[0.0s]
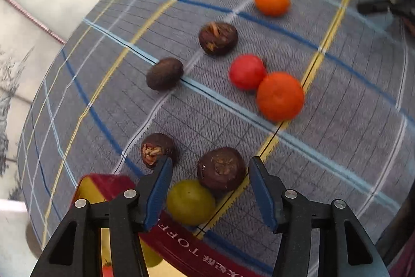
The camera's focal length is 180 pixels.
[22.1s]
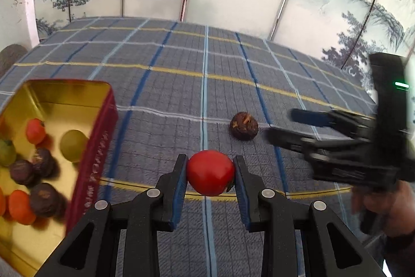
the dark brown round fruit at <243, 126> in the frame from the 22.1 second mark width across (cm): 4.0
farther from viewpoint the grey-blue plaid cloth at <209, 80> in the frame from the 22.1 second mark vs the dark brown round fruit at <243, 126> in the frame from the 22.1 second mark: grey-blue plaid cloth
